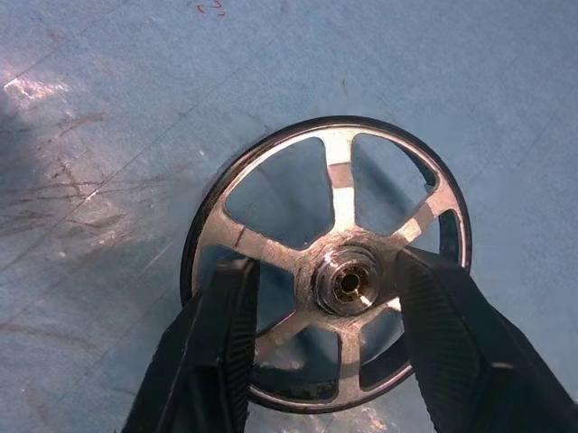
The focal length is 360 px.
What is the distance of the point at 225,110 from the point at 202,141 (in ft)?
0.046

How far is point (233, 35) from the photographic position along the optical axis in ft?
0.416

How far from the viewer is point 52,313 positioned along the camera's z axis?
4.00 inches

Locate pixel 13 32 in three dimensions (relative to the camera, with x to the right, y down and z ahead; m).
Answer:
(-0.082, -0.055, 0.106)

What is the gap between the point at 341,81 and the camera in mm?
140

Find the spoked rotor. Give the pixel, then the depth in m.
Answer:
[330, 262], 0.095 m

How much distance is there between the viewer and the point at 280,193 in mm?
122

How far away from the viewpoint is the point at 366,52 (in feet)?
0.476

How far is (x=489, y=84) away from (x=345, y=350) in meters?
0.142

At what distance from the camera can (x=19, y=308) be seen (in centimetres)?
9.9

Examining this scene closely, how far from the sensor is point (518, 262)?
0.161m

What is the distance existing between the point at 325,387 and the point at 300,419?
0.041 ft

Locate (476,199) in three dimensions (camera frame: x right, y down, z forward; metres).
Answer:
(0.083, -0.008, 0.155)

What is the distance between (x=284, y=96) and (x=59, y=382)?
4.54 inches

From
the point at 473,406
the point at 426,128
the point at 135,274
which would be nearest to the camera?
the point at 473,406

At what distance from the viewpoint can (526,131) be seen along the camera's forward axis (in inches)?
6.72

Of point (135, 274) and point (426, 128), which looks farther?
point (426, 128)

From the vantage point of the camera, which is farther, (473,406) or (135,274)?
(135,274)
